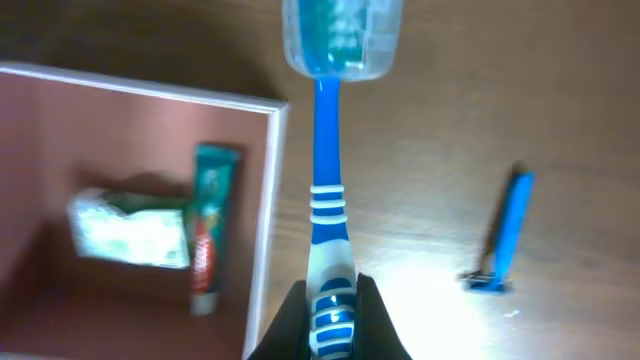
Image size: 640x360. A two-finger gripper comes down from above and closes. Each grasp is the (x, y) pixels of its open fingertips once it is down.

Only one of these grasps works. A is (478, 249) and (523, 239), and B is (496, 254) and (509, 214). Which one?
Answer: A

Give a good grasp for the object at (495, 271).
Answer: [[484, 233], [520, 236]]

